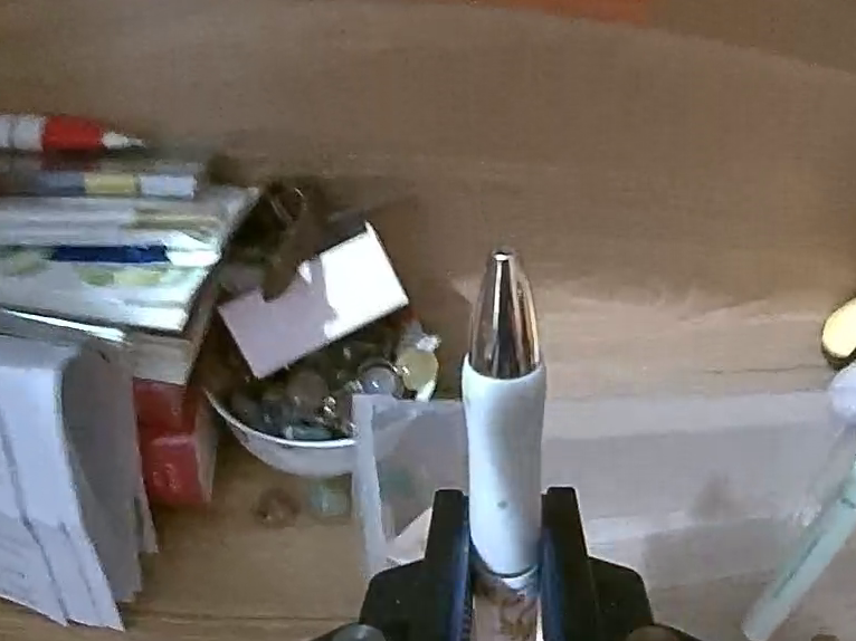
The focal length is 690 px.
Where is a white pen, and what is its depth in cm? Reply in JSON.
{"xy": [505, 374], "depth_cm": 8.6}
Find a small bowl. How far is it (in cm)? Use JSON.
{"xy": [306, 460], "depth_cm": 27.4}
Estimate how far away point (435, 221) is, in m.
0.34
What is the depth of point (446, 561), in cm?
9.3
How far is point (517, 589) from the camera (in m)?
0.10
